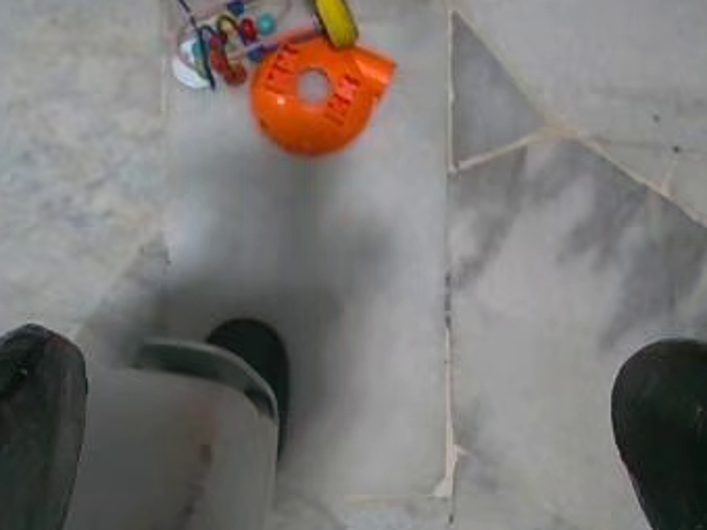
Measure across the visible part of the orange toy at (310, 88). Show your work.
True size ≈ 8.6 cm
Opposite edges: (263, 62), (368, 121)
Apparent size = √((368 − 263)² + (121 − 62)²) = 120 px
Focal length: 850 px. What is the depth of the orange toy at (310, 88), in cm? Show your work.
Distance from the camera = focal length × true size ÷ apparent size = 850 × 8.6 ÷ 120 = 60.9 cm
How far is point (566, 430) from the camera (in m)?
0.629
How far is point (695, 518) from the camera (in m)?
0.085
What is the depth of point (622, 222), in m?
0.623
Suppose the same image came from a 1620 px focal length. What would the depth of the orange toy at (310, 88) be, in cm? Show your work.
Distance from the camera = focal length × true size ÷ apparent size = 1620 × 8.6 ÷ 120 = 116.1 cm
